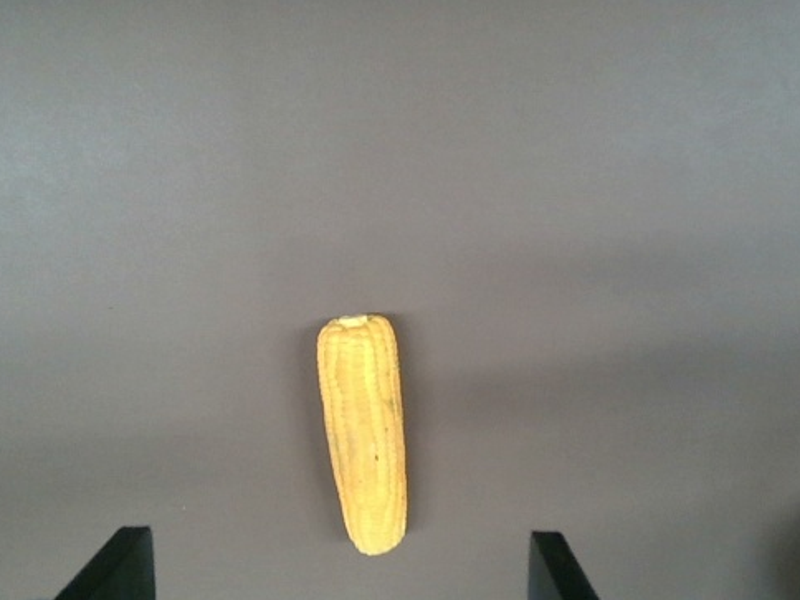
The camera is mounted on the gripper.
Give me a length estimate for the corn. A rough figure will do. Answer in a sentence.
I make the corn about 16 centimeters.
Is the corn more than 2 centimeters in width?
yes
